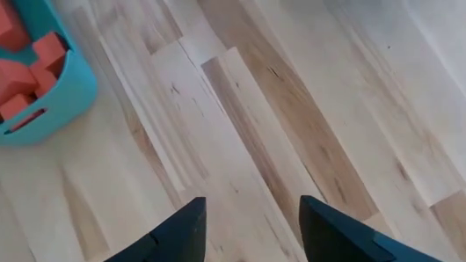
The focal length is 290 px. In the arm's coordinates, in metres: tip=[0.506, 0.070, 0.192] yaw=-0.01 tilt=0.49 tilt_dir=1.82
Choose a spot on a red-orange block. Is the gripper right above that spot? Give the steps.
Red-orange block: pixel (50, 47)
Where the gripper would land: (263, 197)
Offset right in the picture: about -0.223 m
Offset up in the picture: about 0.156 m
Picture right, in the arm's axes = (cos(yaw), sin(yaw)) = (cos(-0.01), sin(-0.01)) = (1.000, -0.010)
Picture up, in the arm's axes = (-sin(yaw), cos(yaw)) = (0.010, 1.000)
Move = offset right * picture right + offset up * picture up = -0.223 * (1.000, -0.010) + 0.156 * (0.010, 1.000) = (-0.221, 0.158) m
Goal = tip + move = (0.506, 0.070) + (-0.221, 0.158) = (0.285, 0.228) m
Length of the move = sqrt((-0.221)^2 + 0.158^2) = 0.272 m
Lined up (within 0.02 m)? 0.272 >= 0.02, so no
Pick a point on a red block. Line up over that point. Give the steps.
Red block: pixel (9, 80)
Where the gripper would land: (263, 197)
Offset right in the picture: about -0.254 m
Offset up in the picture: about 0.116 m
Picture right, in the arm's axes = (cos(yaw), sin(yaw)) = (cos(-0.01), sin(-0.01)) = (1.000, -0.010)
Picture up, in the arm's axes = (-sin(yaw), cos(yaw)) = (0.010, 1.000)
Move = offset right * picture right + offset up * picture up = -0.254 * (1.000, -0.010) + 0.116 * (0.010, 1.000) = (-0.253, 0.119) m
Goal = tip + move = (0.506, 0.070) + (-0.253, 0.119) = (0.253, 0.189) m
Length of the move = sqrt((-0.253)^2 + 0.119^2) = 0.280 m
Already lined up (within 0.02 m)? 0.280 >= 0.02, so no
